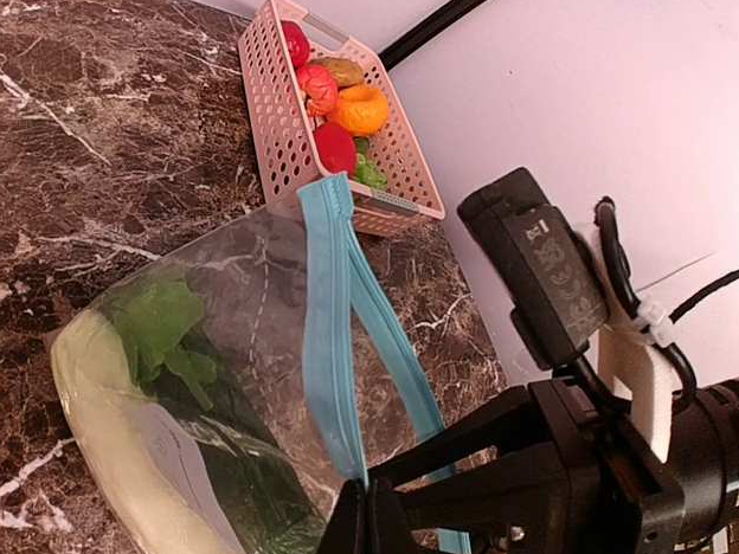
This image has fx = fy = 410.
Farther one, point 621,300 or point 229,66? point 229,66
What is the distance between the camera and point 560,523, in cm? Just the number. 8.7
Give me the range from the camera to point 535,136. Answer in cm. Just the number. 63.0
From the camera's point of view, is point 82,37 more than 20 cm away? Yes or no? Yes
In this picture, how far from the camera is point 160,532, in cm? Just the number. 16.6
Work out how far point 101,23 is from the camera's viewpoint. Answer in cm. Just the number. 28.8
